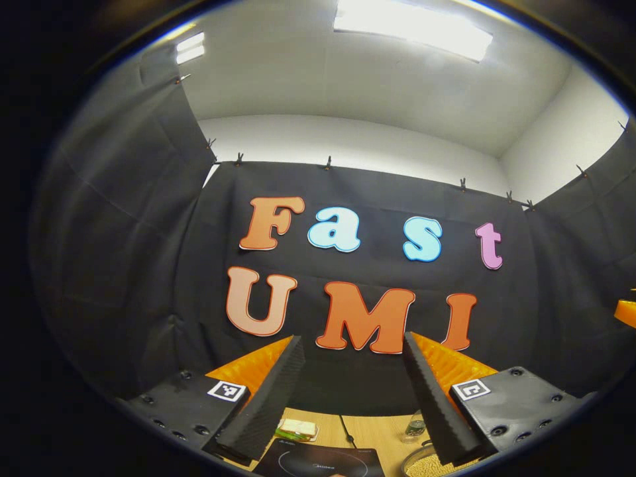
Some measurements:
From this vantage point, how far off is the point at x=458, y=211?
Roughly 86.2 centimeters from the viewpoint.
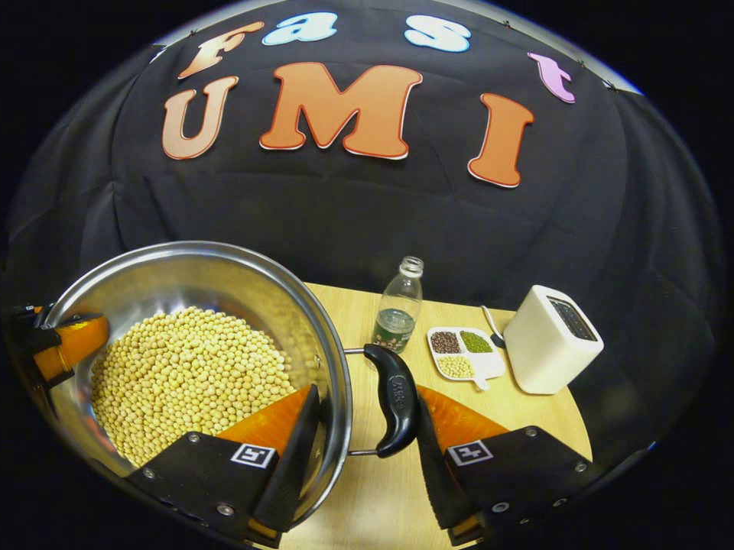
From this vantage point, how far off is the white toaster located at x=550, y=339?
Roughly 32.4 centimeters from the viewpoint.
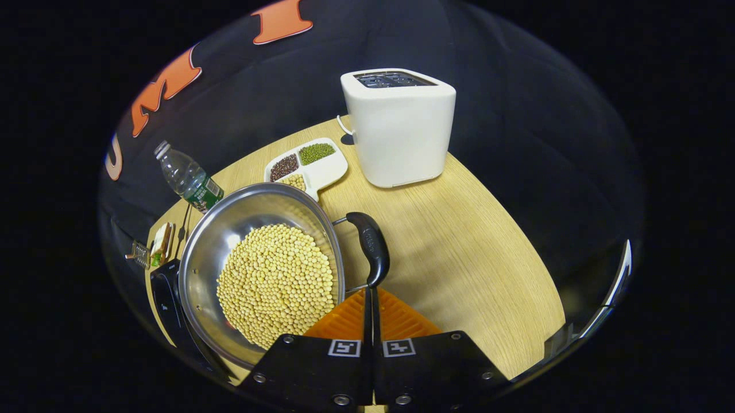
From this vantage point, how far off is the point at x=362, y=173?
Roughly 29.2 centimeters from the viewpoint.
